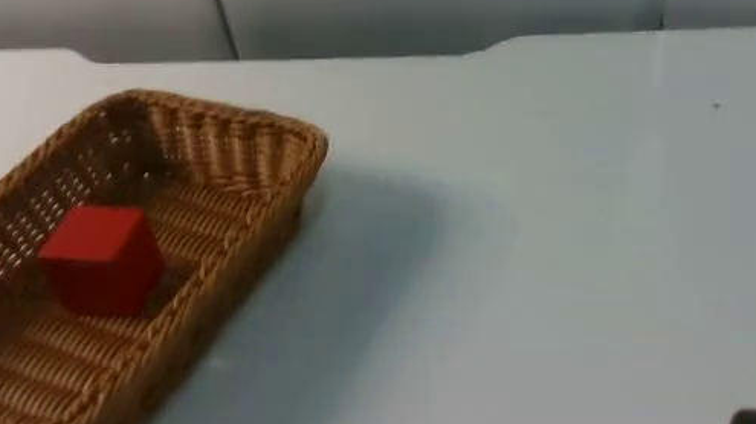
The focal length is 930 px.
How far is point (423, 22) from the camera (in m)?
0.86
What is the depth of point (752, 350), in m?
0.55
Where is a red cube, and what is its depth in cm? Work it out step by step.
Location: (103, 258)
Opposite edges: (42, 260), (162, 260)
Apparent span = 162 - 42 = 120 px
Actual span ≈ 7.4 cm
Depth = focal length × actual span / apparent span = 930 × 7.4 / 120 = 57.4 cm
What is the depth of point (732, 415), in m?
0.52
